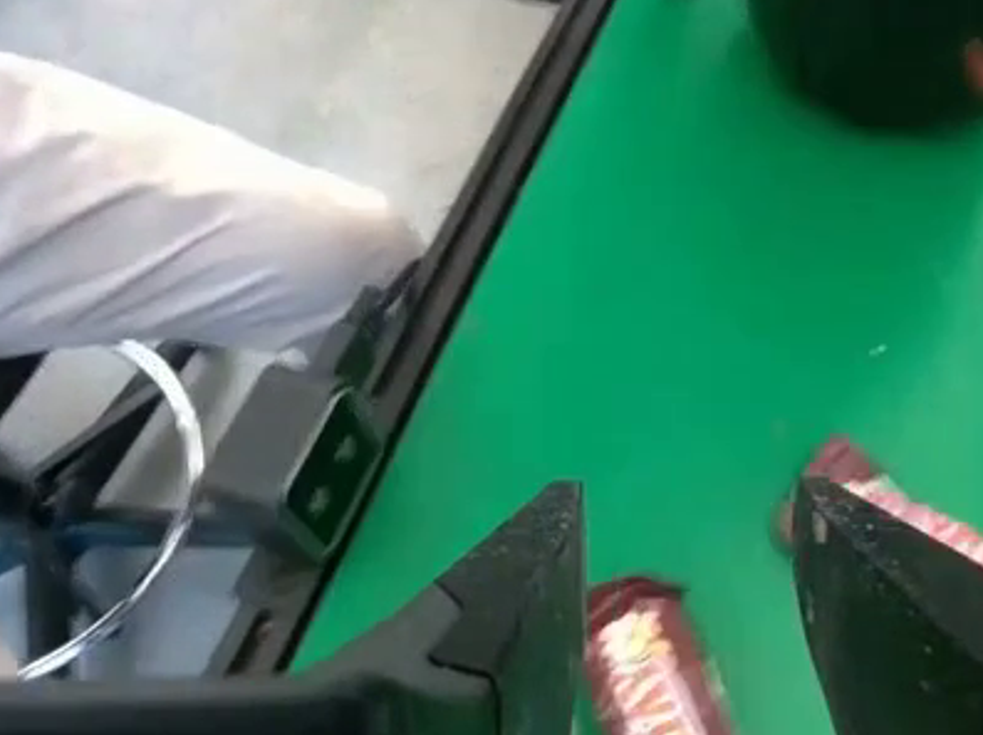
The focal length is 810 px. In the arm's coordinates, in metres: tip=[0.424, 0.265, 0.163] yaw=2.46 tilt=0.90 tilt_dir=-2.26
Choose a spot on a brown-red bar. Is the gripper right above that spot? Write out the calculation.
Brown-red bar: pixel (662, 716)
Spot straight below the gripper: (637, 707)
Error right in the picture ≈ 0.006 m
Error up in the picture ≈ -0.003 m
Picture right, in the arm's axes = (cos(yaw), sin(yaw)) = (cos(2.46), sin(2.46)) = (-0.777, 0.630)
Picture up, in the arm's axes = (-sin(yaw), cos(yaw)) = (-0.630, -0.777)
Move = error right × picture right + error up × picture up = 0.006 × (-0.777, 0.630) + (-0.003) × (-0.630, -0.777) = (-0.003, 0.006) m
New position = tip + move = (0.424, 0.265) + (-0.003, 0.006) = (0.421, 0.271) m
Length of the move = √((-0.003)² + 0.006²) = 0.007 m
Lined up (within 0.02 m)? 0.007 < 0.02, so yes
